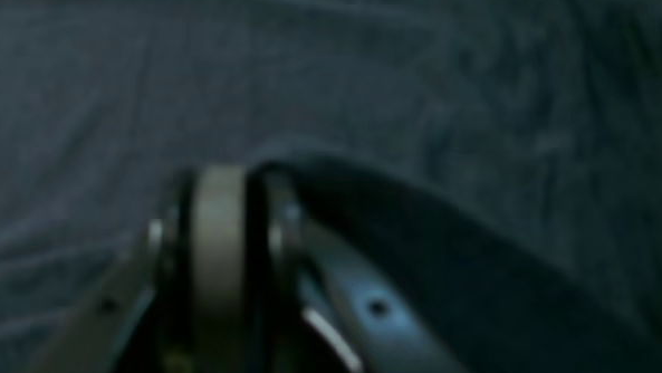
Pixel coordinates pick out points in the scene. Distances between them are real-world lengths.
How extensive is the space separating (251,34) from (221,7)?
0.82 inches

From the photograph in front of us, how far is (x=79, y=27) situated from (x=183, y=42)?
0.05 m

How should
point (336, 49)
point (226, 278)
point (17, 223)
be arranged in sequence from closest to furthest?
1. point (226, 278)
2. point (17, 223)
3. point (336, 49)

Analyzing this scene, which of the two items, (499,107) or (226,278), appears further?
(499,107)

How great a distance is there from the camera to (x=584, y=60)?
0.26 metres

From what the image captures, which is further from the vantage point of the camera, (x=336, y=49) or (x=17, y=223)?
(x=336, y=49)

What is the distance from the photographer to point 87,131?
0.23 metres

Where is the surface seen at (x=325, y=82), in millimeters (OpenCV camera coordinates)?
(-3, -40, 249)

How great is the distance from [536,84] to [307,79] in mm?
87

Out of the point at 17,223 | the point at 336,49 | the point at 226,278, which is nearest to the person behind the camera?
the point at 226,278

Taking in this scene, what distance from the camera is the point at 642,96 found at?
0.25 meters

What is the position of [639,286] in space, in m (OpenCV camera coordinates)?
(0.097, 0.033, 0.208)

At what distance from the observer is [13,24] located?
25.5 cm

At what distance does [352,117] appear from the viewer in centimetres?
24.0

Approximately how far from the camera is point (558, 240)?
21.4cm

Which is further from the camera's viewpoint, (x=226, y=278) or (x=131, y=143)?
(x=131, y=143)

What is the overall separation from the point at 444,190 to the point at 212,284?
14.2 centimetres

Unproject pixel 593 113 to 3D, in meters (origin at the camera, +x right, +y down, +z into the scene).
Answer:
(0.095, -0.026, 0.248)

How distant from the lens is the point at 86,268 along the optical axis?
195mm

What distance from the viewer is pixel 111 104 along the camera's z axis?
0.770ft

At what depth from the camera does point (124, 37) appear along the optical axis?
0.834 feet
